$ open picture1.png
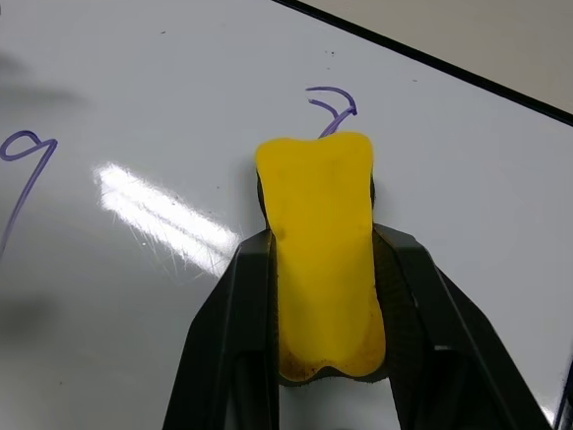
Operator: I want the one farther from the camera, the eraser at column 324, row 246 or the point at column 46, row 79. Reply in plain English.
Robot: That's the point at column 46, row 79.
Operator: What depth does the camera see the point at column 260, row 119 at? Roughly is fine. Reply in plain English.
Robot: Roughly 6 inches from the viewpoint.
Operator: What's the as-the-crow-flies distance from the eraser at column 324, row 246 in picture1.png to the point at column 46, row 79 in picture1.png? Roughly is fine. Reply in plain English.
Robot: About 5 inches.
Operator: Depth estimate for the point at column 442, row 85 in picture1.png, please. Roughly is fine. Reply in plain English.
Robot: About 6 inches.
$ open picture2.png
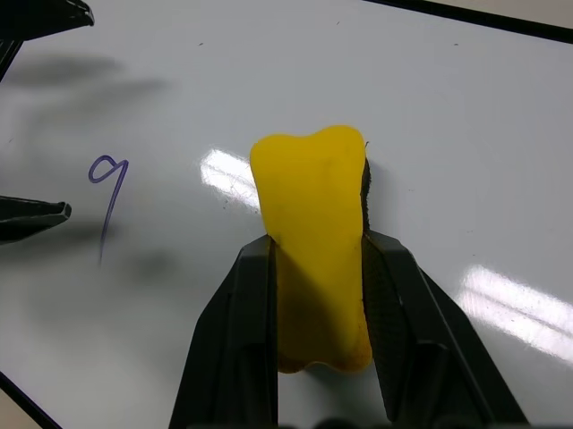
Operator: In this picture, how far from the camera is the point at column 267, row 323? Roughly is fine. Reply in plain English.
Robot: Around 3 inches.
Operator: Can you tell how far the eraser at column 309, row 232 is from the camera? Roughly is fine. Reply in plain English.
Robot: The camera is 4 inches from the eraser at column 309, row 232.
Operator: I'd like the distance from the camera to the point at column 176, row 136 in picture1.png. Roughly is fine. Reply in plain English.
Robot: The point at column 176, row 136 in picture1.png sits about 5 inches away.
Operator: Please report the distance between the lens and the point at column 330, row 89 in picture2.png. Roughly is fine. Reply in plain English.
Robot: It's roughly 6 inches from the lens.
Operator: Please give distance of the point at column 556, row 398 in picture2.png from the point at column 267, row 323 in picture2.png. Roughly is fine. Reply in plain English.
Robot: Around 4 inches, point to point.
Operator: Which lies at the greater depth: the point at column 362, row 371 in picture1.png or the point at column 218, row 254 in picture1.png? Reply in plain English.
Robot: The point at column 218, row 254 in picture1.png is more distant.
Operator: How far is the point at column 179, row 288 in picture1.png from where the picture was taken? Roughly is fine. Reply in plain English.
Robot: 5 inches from the camera.
